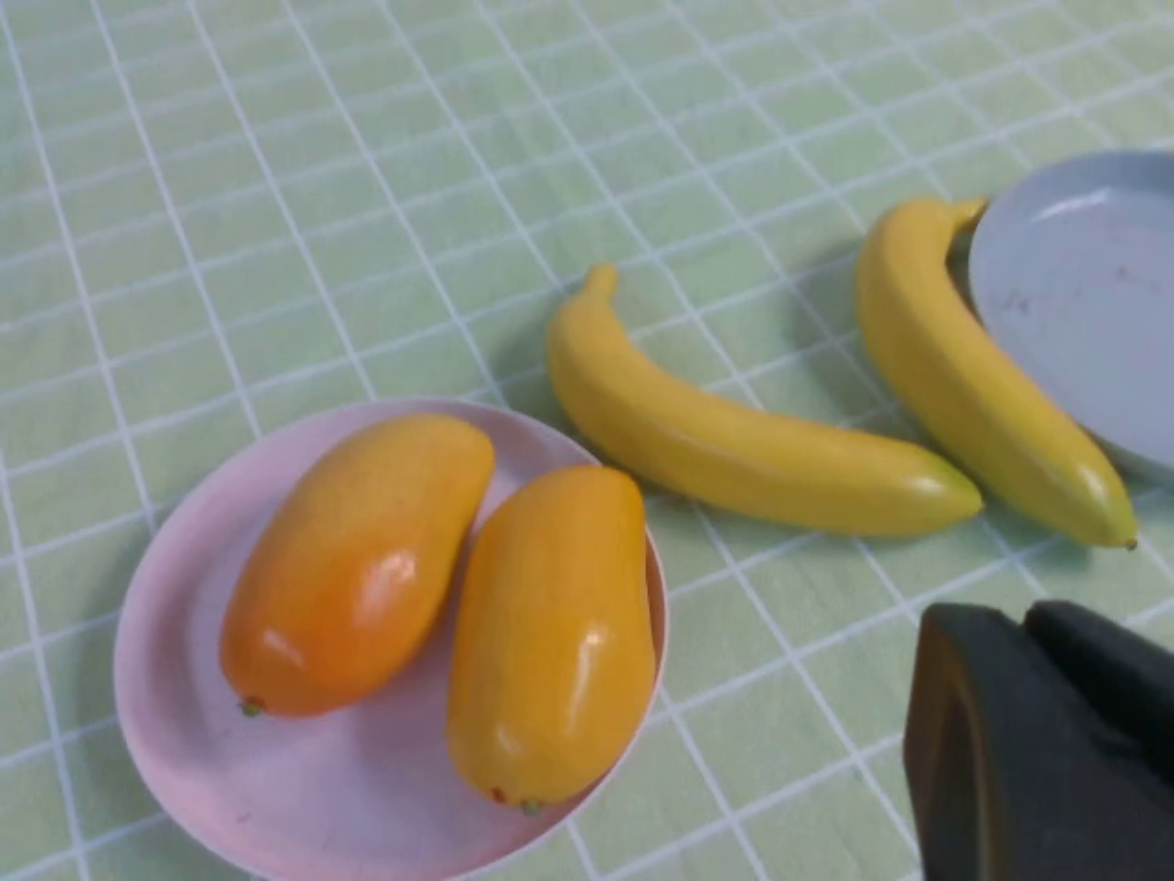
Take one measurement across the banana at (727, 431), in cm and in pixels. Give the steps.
Actual size ≈ 15.7 cm
Opposite edges: (549, 327), (905, 535)
Size in the image = √((905 − 549)² + (535 − 327)²) = 412 px
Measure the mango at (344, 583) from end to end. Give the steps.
Actual size ≈ 11.1 cm
Opposite edges: (279, 714), (430, 413)
Size in the image = √((430 − 279)² + (714 − 413)²) = 337 px
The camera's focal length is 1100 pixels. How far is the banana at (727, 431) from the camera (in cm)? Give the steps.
Depth = focal length × actual size / size in the image = 1100 × 15.7 / 412 = 41.9 cm
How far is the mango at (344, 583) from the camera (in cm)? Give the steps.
Depth = focal length × actual size / size in the image = 1100 × 11.1 / 337 = 36.2 cm
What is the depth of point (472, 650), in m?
0.333
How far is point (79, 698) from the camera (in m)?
0.381
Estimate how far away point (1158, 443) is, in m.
0.435
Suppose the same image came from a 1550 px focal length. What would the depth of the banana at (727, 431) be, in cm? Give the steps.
Depth = focal length × actual size / size in the image = 1550 × 15.7 / 412 = 59.1 cm
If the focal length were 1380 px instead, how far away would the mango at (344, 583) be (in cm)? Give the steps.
Depth = focal length × actual size / size in the image = 1380 × 11.1 / 337 = 45.5 cm
